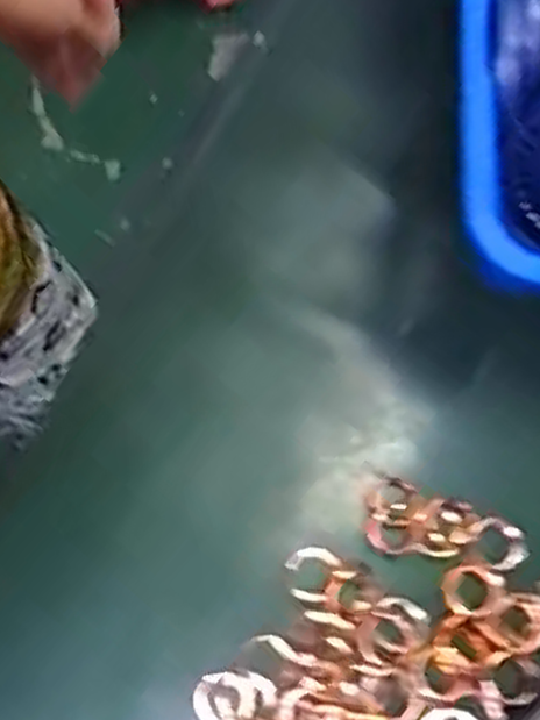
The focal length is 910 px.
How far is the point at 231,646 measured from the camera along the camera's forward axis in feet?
1.573

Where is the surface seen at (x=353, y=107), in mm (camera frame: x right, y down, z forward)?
(52, -163, 599)

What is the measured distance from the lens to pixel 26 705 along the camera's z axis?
1.504ft

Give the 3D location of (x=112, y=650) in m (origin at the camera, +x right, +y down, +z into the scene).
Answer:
(-0.084, 0.154, 0.475)

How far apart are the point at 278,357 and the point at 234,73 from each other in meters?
0.197

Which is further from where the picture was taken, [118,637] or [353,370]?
[353,370]

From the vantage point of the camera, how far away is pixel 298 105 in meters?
0.597

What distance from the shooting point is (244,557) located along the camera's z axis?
1.634 ft

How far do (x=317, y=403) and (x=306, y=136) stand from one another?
17.7 cm

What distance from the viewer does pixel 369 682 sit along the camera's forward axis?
0.477 m

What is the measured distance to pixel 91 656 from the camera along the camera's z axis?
47.2 centimetres

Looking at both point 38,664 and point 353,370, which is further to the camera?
point 353,370

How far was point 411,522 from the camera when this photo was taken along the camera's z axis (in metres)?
0.510

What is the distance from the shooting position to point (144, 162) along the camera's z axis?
132.5 cm

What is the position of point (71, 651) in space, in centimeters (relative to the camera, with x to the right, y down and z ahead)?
(-10.6, 15.5, 47.2)

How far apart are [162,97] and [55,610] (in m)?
0.994

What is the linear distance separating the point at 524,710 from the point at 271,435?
0.193m

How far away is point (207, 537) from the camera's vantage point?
501 mm

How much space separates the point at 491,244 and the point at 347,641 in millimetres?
216

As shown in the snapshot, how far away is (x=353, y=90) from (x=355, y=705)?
379 mm
